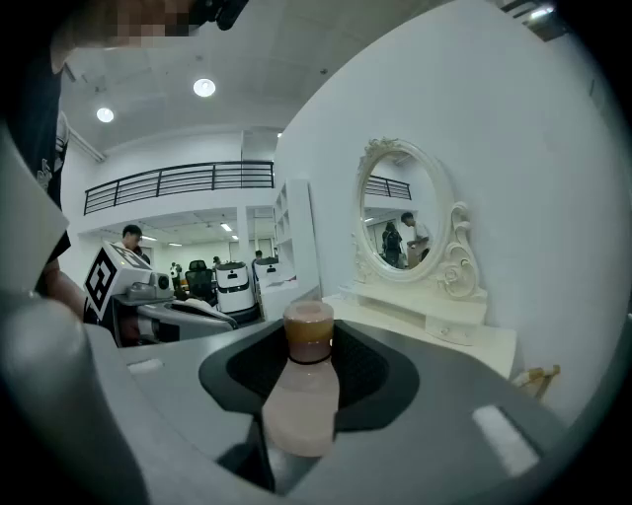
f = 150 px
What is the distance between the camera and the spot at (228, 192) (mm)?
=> Its depth is about 3088 millimeters.
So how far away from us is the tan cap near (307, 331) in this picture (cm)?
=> 7.7 centimeters.
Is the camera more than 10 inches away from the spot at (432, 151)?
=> yes
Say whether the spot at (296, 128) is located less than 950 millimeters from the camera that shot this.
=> no
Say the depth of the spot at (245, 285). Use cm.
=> About 241.9 centimeters.
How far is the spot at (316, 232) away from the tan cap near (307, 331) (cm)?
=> Around 146.8 centimeters.
